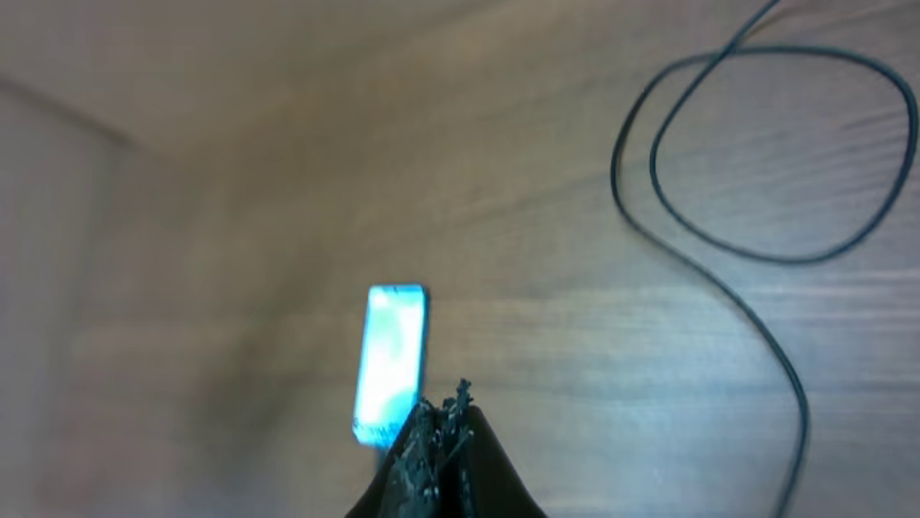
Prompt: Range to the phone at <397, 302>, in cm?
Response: It's 49.5cm away.

